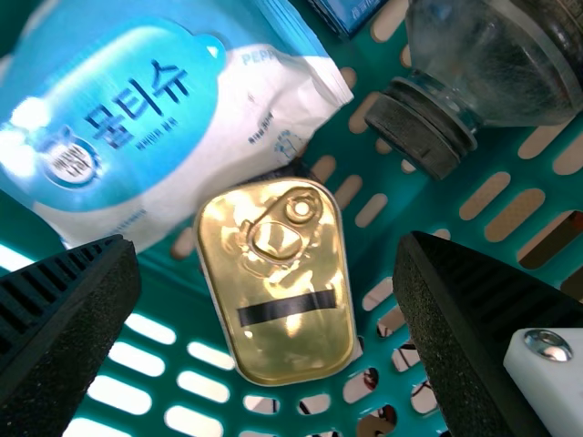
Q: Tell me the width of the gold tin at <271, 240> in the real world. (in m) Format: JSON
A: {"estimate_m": 0.057}
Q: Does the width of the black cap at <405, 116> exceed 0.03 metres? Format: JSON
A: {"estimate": false}
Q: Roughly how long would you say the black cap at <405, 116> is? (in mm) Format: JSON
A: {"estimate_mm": 38}
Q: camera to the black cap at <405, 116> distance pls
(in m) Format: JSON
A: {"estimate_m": 0.125}
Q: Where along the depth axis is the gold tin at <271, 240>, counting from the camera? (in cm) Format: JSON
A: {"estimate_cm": 13.9}
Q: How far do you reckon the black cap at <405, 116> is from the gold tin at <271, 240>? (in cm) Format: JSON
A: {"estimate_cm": 6.7}
